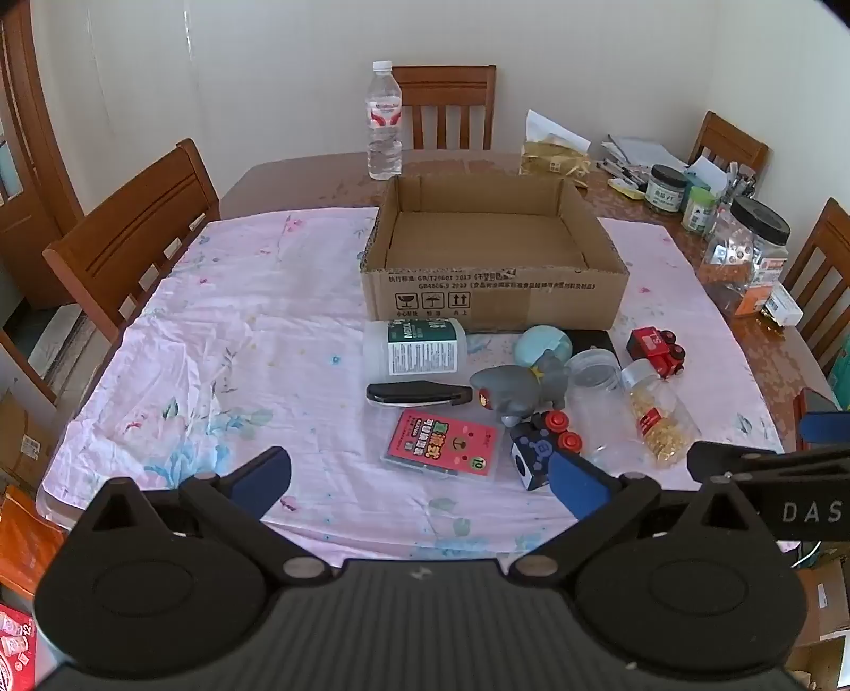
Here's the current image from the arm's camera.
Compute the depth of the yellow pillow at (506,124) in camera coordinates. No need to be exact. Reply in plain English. This image doesn't seem to have a yellow pillow in it.
Locate a red train with one point. (655,346)
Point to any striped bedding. I can't find the striped bedding in this picture.
Point to a black toy train. (541,447)
